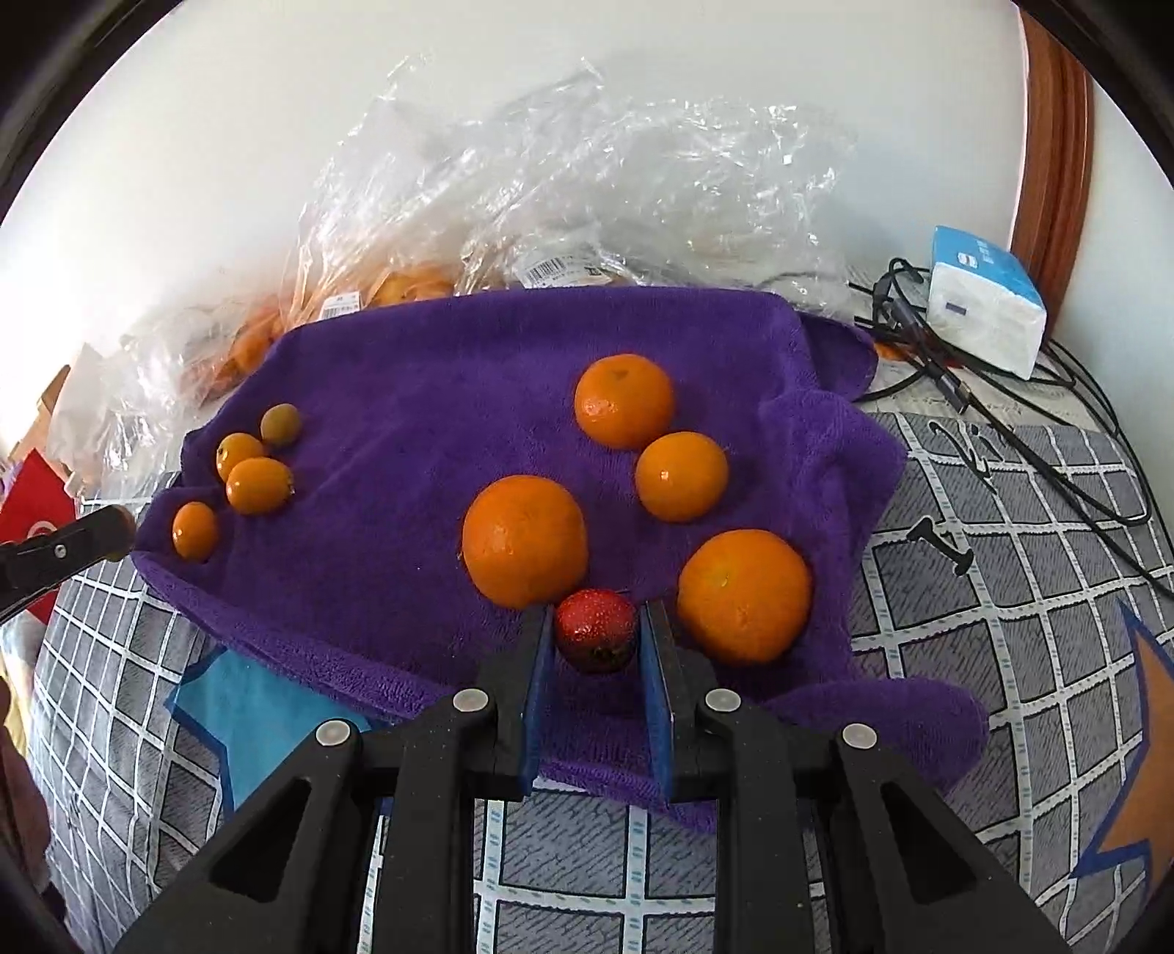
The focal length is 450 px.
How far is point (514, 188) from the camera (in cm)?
26.7
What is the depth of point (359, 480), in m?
0.20
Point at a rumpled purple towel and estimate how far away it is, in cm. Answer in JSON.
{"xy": [440, 381], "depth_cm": 23.5}
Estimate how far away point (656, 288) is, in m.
0.21
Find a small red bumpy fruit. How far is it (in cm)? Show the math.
Location: (595, 630)
Edges: (595, 588), (595, 674)
Span in pixels = 674 - 588 = 86 px
Physical span ≈ 2.2 cm
Distance = focal length × physical span / span in pixels = 450 × 2.2 / 86 = 11.5 cm
